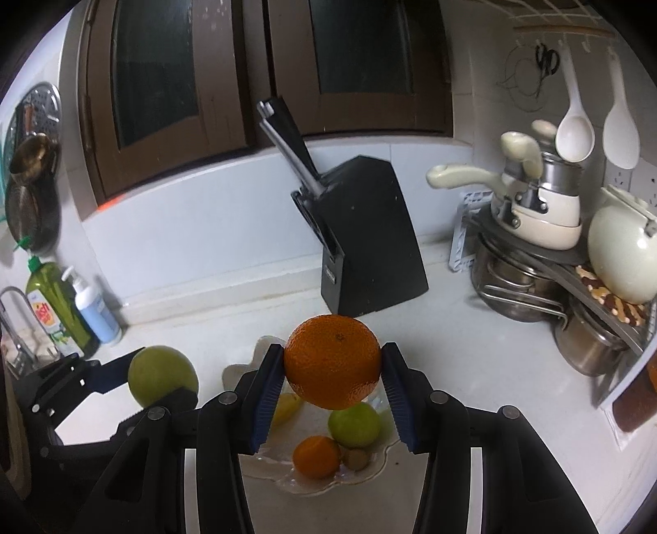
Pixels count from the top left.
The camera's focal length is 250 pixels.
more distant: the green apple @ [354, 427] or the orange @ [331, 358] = green apple
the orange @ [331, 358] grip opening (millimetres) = 43
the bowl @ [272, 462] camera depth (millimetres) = 198
